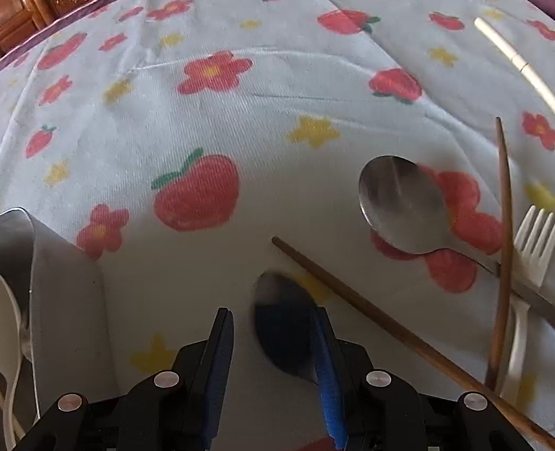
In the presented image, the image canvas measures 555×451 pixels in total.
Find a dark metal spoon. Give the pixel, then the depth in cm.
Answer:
(283,327), 13.0 cm

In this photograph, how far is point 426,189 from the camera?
0.140 meters

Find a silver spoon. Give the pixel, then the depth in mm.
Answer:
(405,205), 135 mm

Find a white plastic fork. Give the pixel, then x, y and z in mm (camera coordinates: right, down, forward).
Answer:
(532,247), at (121, 9, 119)

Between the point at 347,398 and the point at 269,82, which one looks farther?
the point at 269,82

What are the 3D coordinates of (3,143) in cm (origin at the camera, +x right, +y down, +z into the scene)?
(-27.7, -8.6, 23.5)

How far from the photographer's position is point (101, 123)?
211mm

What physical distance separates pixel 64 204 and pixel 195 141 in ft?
0.319

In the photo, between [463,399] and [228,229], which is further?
[228,229]

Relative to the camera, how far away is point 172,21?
276 millimetres

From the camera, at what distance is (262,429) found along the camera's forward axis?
11.2cm

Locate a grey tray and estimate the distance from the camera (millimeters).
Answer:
(71, 300), 115 millimeters

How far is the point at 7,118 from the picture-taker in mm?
259

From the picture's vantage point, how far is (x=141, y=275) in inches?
5.91

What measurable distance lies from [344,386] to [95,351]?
107 mm

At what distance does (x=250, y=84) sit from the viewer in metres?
0.205

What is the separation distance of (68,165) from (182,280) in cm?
13.7

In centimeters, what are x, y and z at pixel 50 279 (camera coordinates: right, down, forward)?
(-8.9, 2.0, 10.4)

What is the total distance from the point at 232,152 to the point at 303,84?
0.227 ft

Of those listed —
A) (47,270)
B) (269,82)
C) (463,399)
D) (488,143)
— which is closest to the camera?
(463,399)

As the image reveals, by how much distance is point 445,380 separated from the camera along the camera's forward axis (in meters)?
0.111
